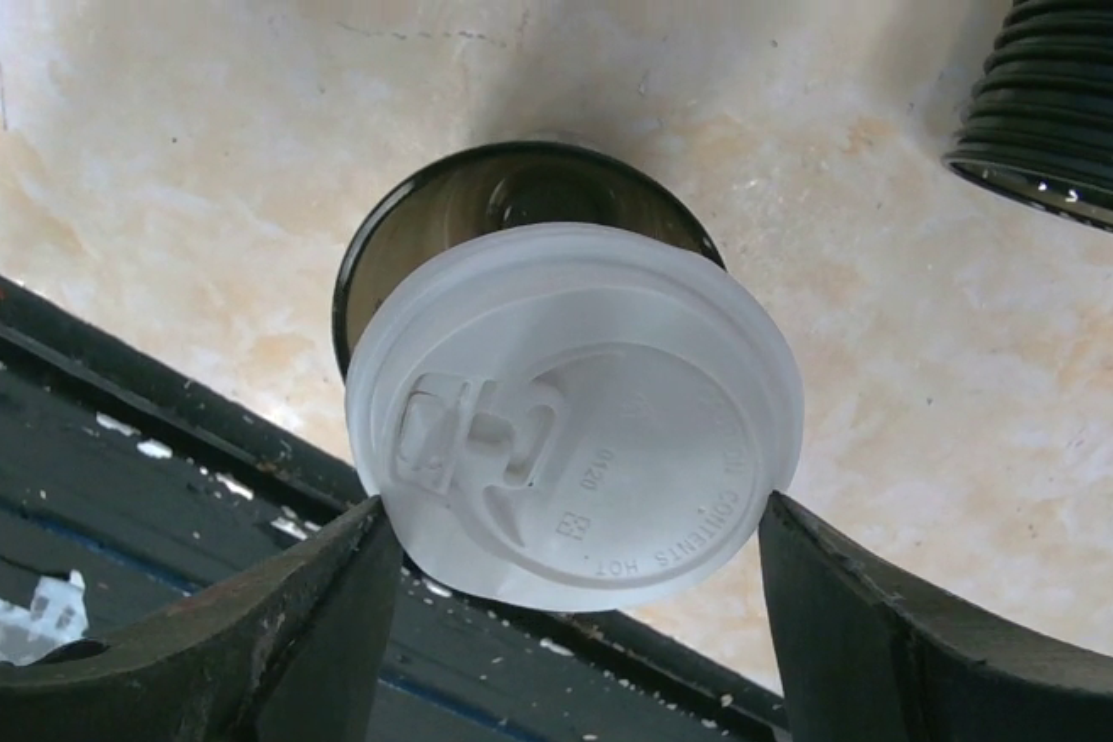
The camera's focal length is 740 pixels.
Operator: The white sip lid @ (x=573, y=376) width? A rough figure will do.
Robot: approx. 9 centimeters
